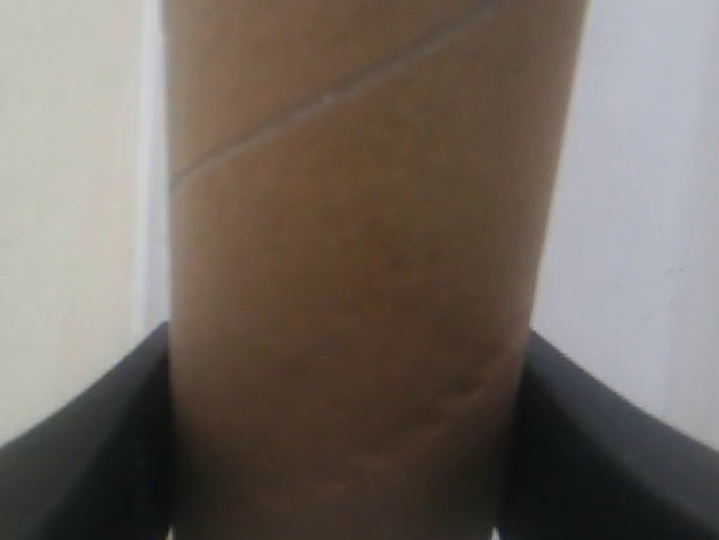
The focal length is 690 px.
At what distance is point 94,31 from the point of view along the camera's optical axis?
0.26 meters

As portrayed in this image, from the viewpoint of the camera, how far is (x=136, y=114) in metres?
0.26

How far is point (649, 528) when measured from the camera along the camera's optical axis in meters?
0.07

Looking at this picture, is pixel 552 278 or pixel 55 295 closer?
pixel 552 278

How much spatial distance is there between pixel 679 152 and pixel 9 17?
0.846ft

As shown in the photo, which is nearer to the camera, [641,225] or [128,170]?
[641,225]

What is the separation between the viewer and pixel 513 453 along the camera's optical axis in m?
0.10

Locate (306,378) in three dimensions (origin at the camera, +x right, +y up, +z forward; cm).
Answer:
(-0.7, -1.3, 8.7)

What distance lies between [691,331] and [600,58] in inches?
3.00

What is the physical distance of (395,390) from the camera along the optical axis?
0.288ft

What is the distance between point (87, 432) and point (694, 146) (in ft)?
0.53

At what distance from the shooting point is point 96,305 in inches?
10.96

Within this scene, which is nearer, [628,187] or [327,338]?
[327,338]

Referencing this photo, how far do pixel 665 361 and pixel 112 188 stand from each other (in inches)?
7.89

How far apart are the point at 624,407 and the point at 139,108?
8.44 inches

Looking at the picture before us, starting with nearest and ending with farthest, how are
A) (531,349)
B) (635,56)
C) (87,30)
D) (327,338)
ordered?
(327,338) < (531,349) < (635,56) < (87,30)

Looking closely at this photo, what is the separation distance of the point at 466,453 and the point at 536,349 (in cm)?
3.5

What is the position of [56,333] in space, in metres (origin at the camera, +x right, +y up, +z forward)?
(-0.127, -0.026, 0.290)

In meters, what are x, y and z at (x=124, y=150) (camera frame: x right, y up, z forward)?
(-0.091, 0.046, 0.261)

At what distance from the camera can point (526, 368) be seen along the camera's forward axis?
103 millimetres

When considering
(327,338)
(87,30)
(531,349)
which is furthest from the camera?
(87,30)

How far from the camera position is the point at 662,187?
0.18 metres

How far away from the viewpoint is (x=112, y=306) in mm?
275
